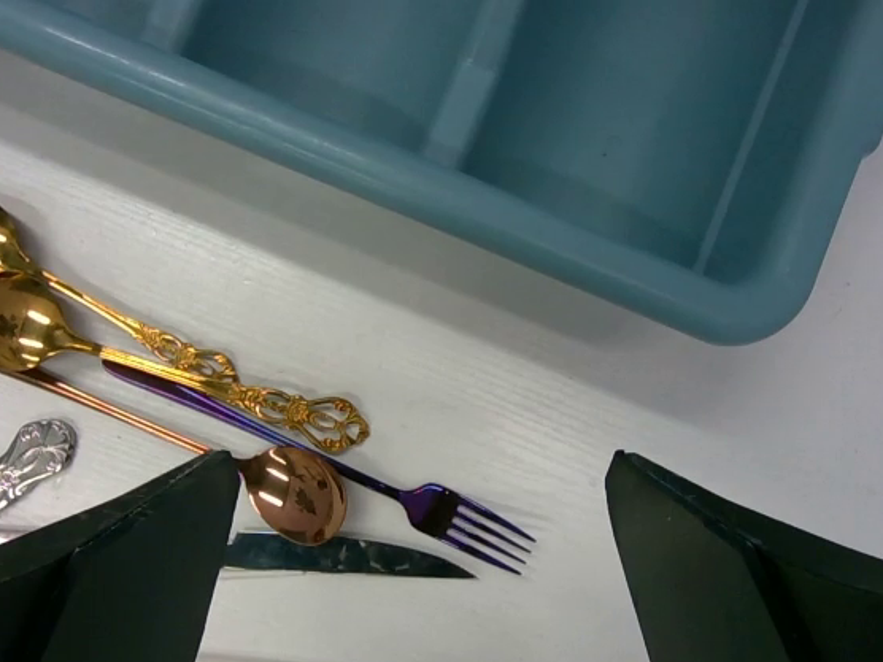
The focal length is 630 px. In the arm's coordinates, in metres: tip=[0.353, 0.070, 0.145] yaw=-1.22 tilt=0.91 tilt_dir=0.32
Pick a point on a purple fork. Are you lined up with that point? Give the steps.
Purple fork: at (442, 515)
Where the gripper would land, going straight down: (408, 438)
Gap right in the picture ≈ 0.016 m
Gap up in the picture ≈ -0.036 m
Picture right, in the arm's axes = (cos(yaw), sin(yaw)) = (cos(-1.22), sin(-1.22)) = (0.344, -0.939)
Picture up, in the arm's axes = (-sin(yaw), cos(yaw)) = (0.939, 0.344)
Move = gap right * picture right + gap up * picture up = 0.016 * (0.344, -0.939) + (-0.036) * (0.939, 0.344) = (-0.028, -0.027) m
Goal = tip + move = (0.353, 0.070) + (-0.028, -0.027) = (0.325, 0.043) m
Length of the move = sqrt((-0.028)^2 + (-0.027)^2) = 0.039 m
Lined up (within 0.02 m)? 0.039 >= 0.02, so no
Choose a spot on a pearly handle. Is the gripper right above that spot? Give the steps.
Pearly handle: at (43, 445)
Where the gripper would land, going straight down: (408, 438)
Gap right in the picture ≈ -0.168 m
Gap up in the picture ≈ -0.002 m
Picture right, in the arm's axes = (cos(yaw), sin(yaw)) = (cos(-1.22), sin(-1.22)) = (0.344, -0.939)
Picture up, in the arm's axes = (-sin(yaw), cos(yaw)) = (0.939, 0.344)
Move = gap right * picture right + gap up * picture up = -0.168 * (0.344, -0.939) + (-0.002) * (0.939, 0.344) = (-0.060, 0.157) m
Goal = tip + move = (0.353, 0.070) + (-0.060, 0.157) = (0.293, 0.227) m
Length of the move = sqrt((-0.060)^2 + 0.157^2) = 0.168 m
Lined up (within 0.02 m)? 0.168 >= 0.02, so no
